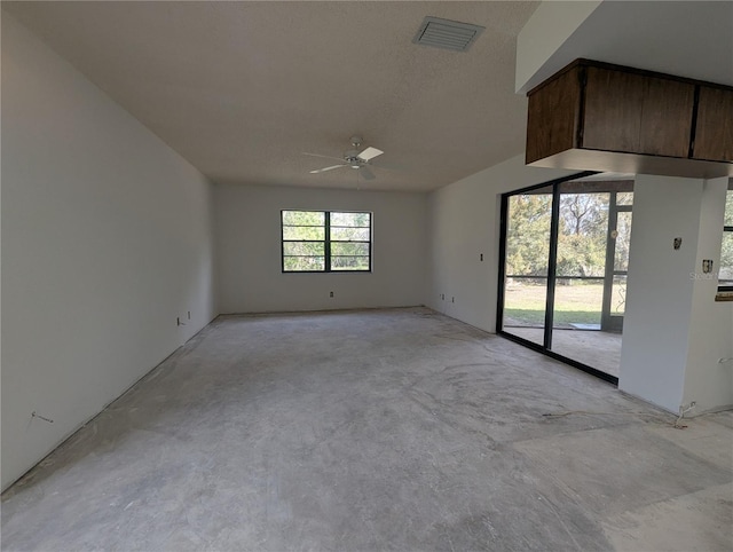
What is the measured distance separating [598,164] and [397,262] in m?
5.35

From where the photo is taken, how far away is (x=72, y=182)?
7.36 ft

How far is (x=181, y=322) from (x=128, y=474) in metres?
2.70

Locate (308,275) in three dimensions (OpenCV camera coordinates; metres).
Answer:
(-1.19, -0.01, 6.84)

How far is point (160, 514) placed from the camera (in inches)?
62.5

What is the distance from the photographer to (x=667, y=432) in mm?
2348

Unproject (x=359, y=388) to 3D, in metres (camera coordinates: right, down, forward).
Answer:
(-0.07, 1.04, 3.05)

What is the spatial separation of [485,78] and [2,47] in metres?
2.80

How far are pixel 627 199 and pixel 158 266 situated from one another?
588 centimetres

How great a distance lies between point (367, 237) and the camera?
7.16m

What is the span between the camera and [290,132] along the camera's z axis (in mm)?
3430

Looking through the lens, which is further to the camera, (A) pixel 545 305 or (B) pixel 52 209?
(A) pixel 545 305

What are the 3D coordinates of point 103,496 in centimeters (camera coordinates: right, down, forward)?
(-135, 113, 170)

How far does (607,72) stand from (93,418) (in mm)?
3900

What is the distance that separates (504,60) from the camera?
211 centimetres

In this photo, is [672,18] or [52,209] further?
[52,209]

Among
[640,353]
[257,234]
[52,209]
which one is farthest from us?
[257,234]

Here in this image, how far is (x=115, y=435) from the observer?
2266 mm

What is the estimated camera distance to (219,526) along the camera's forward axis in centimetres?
153

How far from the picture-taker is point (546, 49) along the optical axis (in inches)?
64.0

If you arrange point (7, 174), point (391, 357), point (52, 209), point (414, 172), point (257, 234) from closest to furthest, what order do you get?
point (7, 174)
point (52, 209)
point (391, 357)
point (414, 172)
point (257, 234)

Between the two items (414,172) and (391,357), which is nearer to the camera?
(391,357)

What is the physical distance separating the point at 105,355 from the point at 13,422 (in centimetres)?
88
